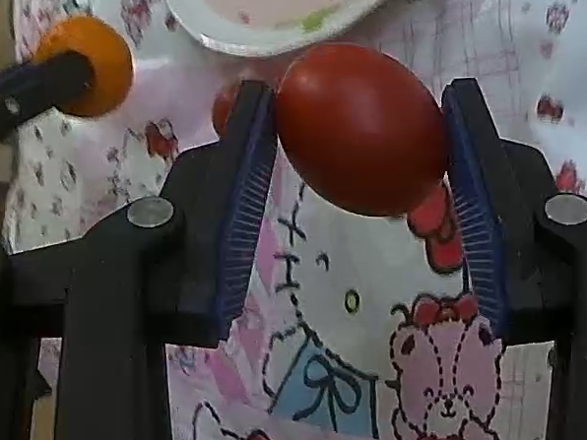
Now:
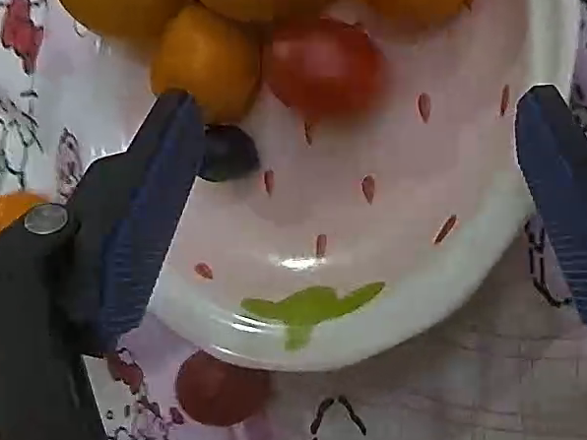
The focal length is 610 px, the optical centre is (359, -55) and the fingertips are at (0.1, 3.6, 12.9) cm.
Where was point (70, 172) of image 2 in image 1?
out of view
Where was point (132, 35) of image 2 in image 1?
out of view
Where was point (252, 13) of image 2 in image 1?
out of view
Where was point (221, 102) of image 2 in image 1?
out of view
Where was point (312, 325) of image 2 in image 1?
[322, 20]
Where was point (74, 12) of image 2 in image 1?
out of view
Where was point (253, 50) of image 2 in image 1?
out of view
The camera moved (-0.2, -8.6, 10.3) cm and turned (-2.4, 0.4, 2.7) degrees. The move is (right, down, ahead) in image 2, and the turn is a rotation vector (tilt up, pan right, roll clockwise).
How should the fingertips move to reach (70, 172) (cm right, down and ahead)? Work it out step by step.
Match in image 1: out of view, so can't triangulate
Estimated depth ≈ 24.6 cm
Right of the camera ≈ -13.4 cm
Down from the camera ≈ 10.5 cm
From the fingertips = (right, down, depth) − fingertips = (-13.4, 10.5, 24.6) − (0.1, 3.6, 12.9) = (-13.5, 6.9, 11.7) cm
Between the fingers? no
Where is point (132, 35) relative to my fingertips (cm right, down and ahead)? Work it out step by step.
Match in image 1: out of view, so can't triangulate
Estimated depth ≈ 20.8 cm
Right of the camera ≈ -8.2 cm
Down from the camera ≈ 3.3 cm
From the fingertips = (right, down, depth) − fingertips = (-8.2, 3.3, 20.8) − (0.1, 3.6, 12.9) = (-8.3, -0.3, 7.9) cm
Between the fingers? no
